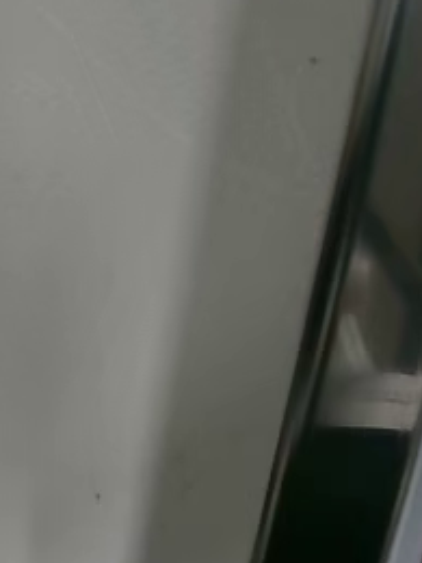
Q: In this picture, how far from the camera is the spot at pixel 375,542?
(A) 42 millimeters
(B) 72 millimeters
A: B
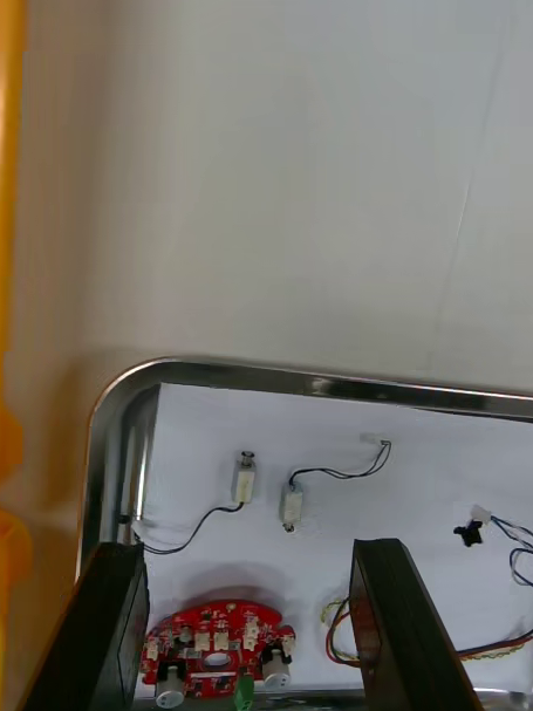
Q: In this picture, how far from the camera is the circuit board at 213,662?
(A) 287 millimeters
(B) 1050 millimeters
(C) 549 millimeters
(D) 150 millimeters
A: A
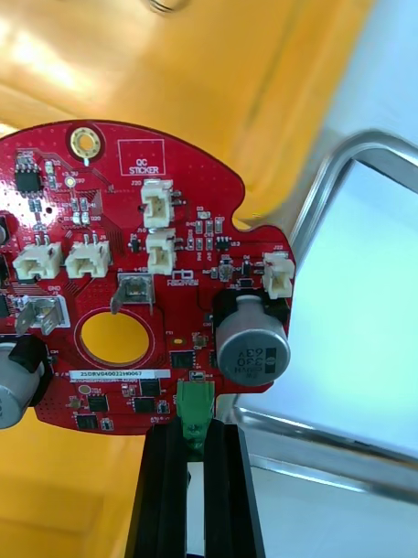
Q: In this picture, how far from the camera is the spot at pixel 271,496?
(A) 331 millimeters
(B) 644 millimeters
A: A
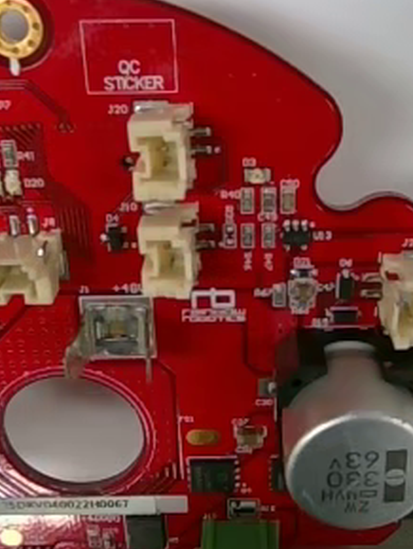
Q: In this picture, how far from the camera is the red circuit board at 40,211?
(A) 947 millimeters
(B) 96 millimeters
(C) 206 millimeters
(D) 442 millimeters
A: B
